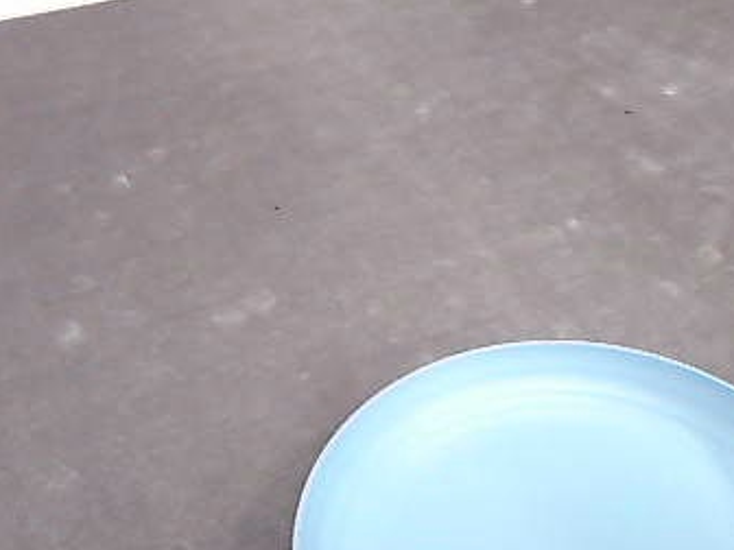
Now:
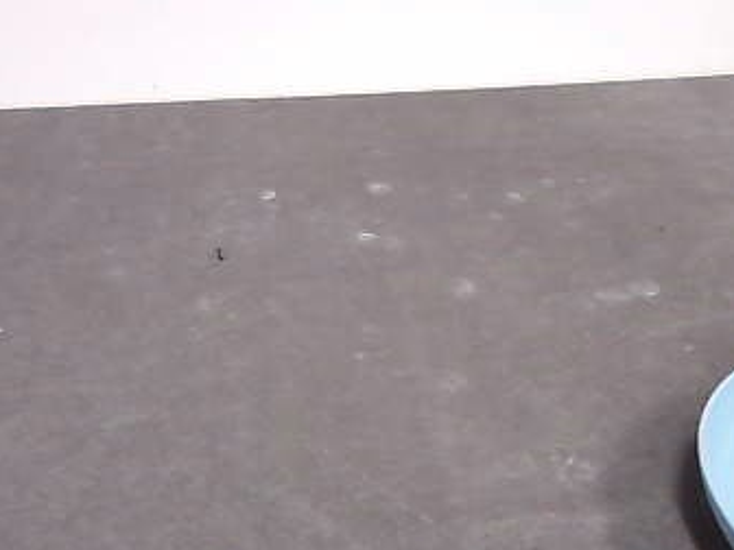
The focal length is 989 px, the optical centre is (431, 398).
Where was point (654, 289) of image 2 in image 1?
[270, 299]
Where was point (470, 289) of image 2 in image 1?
[77, 333]
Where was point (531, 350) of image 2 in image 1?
[145, 412]
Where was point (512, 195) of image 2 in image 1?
[118, 179]
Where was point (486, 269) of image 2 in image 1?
[93, 300]
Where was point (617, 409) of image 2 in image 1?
[232, 478]
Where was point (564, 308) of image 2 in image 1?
[179, 344]
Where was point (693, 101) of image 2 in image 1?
[310, 4]
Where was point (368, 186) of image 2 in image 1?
out of view
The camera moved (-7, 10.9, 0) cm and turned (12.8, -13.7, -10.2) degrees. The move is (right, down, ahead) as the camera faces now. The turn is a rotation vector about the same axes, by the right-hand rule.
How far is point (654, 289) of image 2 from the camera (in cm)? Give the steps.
Same point in image 1: (270, 299)
Lens distortion: small
With the camera's turn undone = (270, 299) rotated by (-12.8, 13.7, 10.2) degrees = (508, 515)
Parallax in y = 515 - 289 = 226 px
Pixels from centre = 515 - 398 = 117 px
Depth = (focal length * move down - pixels from centre * move ahead) / parallax = (989 * 10.9 - 117 * 0) / 226 = (10780.1 - 0) / 226 = 10780.1 / 226 = 47.7 cm
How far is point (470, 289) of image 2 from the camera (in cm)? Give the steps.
Same point in image 1: (77, 333)
Lens distortion: small
With the camera's turn undone = (77, 333) rotated by (-12.8, 13.7, 10.2) degrees = (323, 514)
Parallax in y = 514 - 289 = 225 px
Pixels from centre = 514 - 398 = 116 px
Depth = (focal length * move down - pixels from centre * move ahead) / parallax = (989 * 10.9 - 116 * 0) / 225 = (10780.1 - 0) / 225 = 10780.1 / 225 = 47.9 cm
